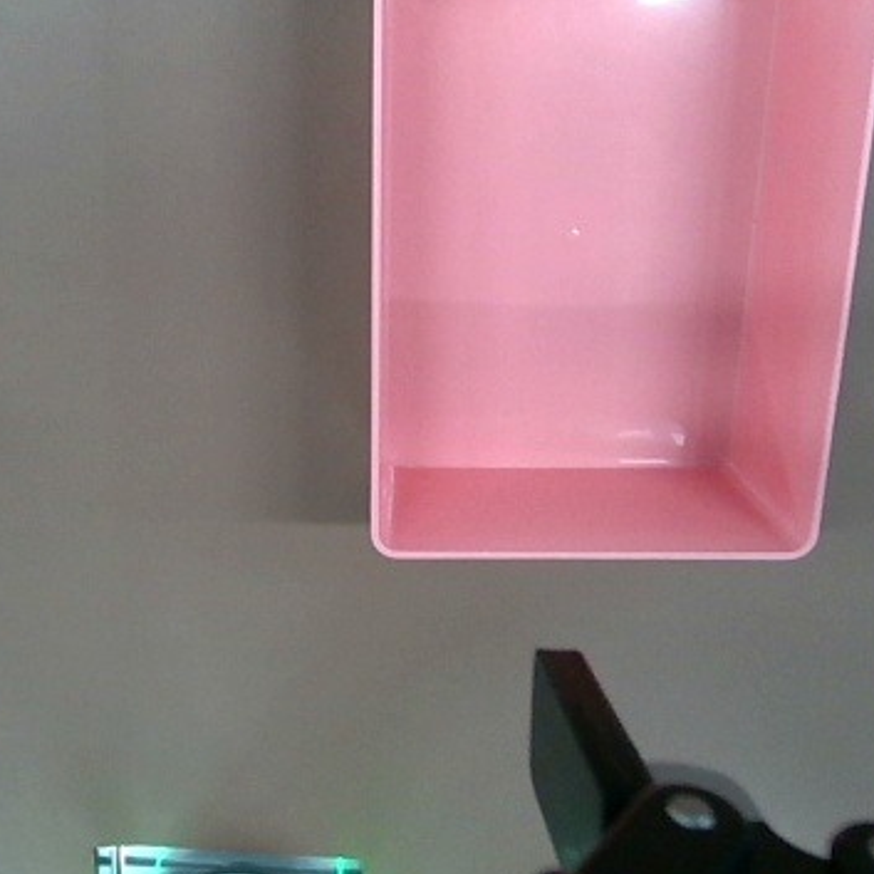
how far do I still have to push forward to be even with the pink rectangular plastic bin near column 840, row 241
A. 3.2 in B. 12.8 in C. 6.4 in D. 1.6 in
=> B
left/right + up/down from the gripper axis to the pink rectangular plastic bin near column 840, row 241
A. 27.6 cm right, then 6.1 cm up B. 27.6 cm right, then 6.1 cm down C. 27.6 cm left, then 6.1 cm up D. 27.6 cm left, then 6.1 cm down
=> A
